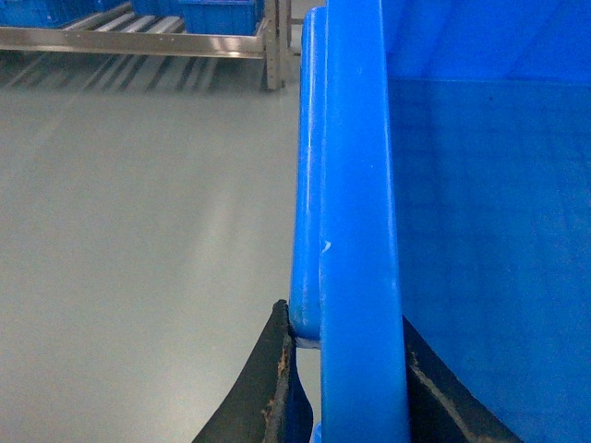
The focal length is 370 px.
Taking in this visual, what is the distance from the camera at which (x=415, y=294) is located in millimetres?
229

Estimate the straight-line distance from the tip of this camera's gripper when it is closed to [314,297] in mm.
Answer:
28

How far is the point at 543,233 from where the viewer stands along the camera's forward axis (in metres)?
0.241

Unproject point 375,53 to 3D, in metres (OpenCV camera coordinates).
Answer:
(0.017, -0.043, 0.090)

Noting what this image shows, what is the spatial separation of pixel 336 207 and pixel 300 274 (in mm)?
16

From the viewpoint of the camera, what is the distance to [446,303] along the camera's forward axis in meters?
0.227

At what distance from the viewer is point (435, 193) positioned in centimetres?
25.3

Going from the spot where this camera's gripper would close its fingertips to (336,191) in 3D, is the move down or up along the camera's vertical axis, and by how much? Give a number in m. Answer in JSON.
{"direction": "up", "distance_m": 0.031}

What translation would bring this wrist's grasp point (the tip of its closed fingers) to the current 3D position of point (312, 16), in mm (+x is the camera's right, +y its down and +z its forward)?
(-6, -83, 3)

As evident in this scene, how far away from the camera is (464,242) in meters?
0.238

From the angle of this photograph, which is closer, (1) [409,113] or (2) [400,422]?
(2) [400,422]

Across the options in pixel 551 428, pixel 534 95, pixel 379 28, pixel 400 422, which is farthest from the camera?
pixel 534 95

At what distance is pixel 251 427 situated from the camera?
0.205 ft

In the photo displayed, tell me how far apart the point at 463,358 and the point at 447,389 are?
170 millimetres

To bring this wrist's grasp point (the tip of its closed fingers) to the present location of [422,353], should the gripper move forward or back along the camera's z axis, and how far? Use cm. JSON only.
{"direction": "back", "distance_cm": 2.5}

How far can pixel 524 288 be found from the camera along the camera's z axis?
231 mm

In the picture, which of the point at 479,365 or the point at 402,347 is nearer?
the point at 402,347

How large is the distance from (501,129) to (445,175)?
59 mm

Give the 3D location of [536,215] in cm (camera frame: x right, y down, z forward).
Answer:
(15.5, -1.1, 24.6)

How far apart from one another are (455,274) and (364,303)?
0.602ft

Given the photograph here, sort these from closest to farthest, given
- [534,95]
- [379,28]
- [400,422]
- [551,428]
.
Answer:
[400,422] → [379,28] → [551,428] → [534,95]

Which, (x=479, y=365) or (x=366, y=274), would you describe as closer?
(x=366, y=274)

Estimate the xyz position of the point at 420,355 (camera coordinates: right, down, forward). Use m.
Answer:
(0.023, 0.025, 0.074)

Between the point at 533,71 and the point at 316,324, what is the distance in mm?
292

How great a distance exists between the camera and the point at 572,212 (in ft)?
0.812

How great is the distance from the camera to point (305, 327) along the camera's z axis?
0.244ft

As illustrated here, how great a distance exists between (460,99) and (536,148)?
0.212 ft
